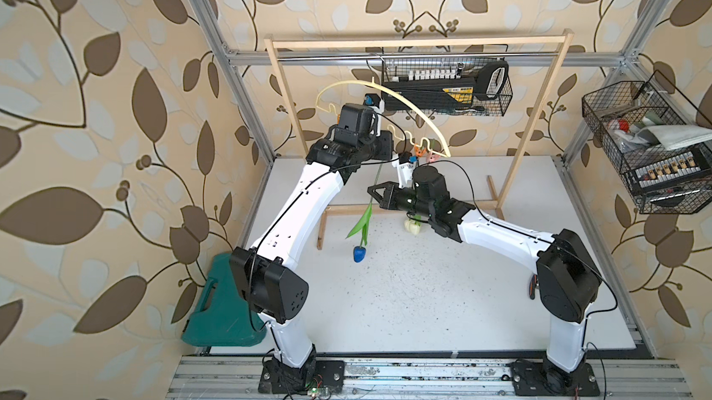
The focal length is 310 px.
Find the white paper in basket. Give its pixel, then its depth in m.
(672, 136), 0.645 m
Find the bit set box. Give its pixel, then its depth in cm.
(689, 165), 66.3 cm
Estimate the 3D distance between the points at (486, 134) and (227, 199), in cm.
92.5
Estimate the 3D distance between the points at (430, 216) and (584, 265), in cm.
29.3
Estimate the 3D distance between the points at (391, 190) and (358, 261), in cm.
22.9
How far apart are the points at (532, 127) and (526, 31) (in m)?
0.313
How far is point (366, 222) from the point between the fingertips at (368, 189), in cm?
8.7
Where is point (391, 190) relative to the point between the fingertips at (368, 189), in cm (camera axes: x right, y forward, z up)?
6.4, -9.3, -0.1
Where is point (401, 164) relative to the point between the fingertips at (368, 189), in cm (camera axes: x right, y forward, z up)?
8.6, -5.9, 6.1
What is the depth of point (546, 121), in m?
1.137
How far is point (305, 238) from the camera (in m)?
0.504
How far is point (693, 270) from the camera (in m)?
0.739
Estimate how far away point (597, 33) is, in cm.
89.0
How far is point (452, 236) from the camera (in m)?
0.662
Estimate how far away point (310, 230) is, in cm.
51.4
